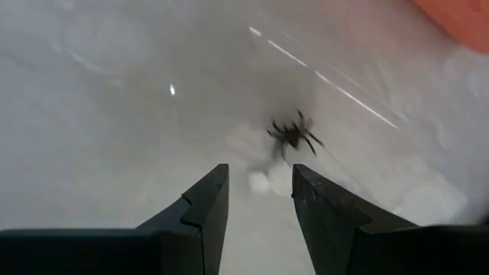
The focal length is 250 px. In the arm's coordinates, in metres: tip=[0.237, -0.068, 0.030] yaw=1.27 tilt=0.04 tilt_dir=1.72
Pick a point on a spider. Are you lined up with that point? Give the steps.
Spider: pixel (287, 134)
Spot straight below the gripper: (258, 147)
Error right in the picture: about 0.017 m
Error up in the picture: about 0.006 m
Picture right, in the arm's axes = (cos(yaw), sin(yaw)) = (cos(1.27), sin(1.27)) = (0.296, 0.955)
Picture up, in the arm's axes = (-sin(yaw), cos(yaw)) = (-0.955, 0.296)
Move = error right * picture right + error up * picture up = 0.017 * (0.296, 0.955) + 0.006 * (-0.955, 0.296) = (-0.001, 0.018) m
Target = tip + move = (0.237, -0.068) + (-0.001, 0.018) = (0.236, -0.050) m
Length of the move = sqrt((-0.001)^2 + 0.018^2) = 0.018 m
Lined up (within 0.02 m)? 0.018 < 0.02, so yes
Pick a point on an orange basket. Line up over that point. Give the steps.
Orange basket: pixel (461, 15)
Spot straight below the gripper: (258, 147)
Error right in the picture: about 0.091 m
Error up in the picture: about 0.068 m
Picture right, in the arm's axes = (cos(yaw), sin(yaw)) = (cos(1.27), sin(1.27)) = (0.296, 0.955)
Picture up, in the arm's axes = (-sin(yaw), cos(yaw)) = (-0.955, 0.296)
Move = error right * picture right + error up * picture up = 0.091 * (0.296, 0.955) + 0.068 * (-0.955, 0.296) = (-0.038, 0.107) m
Target = tip + move = (0.237, -0.068) + (-0.038, 0.107) = (0.199, 0.039) m
Length of the move = sqrt((-0.038)^2 + 0.107^2) = 0.114 m
Lined up before moving (within 0.02 m)? 0.114 >= 0.02, so no
